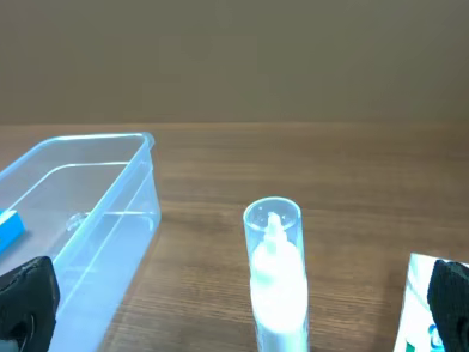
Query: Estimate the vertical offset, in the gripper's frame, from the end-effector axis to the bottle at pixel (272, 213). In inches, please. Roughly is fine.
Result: In the end effector's frame, the vertical correction needed to align with the bottle at pixel (272, 213) is 2in down.
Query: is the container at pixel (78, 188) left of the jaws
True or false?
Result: True
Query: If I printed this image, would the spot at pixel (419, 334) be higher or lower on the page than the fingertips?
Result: The spot at pixel (419, 334) is lower in the image.
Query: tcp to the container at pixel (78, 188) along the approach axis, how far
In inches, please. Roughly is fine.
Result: 12in from the fingertips.
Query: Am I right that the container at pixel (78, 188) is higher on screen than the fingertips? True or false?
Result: True.
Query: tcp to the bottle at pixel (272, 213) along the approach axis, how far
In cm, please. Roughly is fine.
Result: 9cm in the pointing direction.
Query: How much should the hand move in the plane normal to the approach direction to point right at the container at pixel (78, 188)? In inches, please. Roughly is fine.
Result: It's 8in left and 6in down in the gripper's frame.
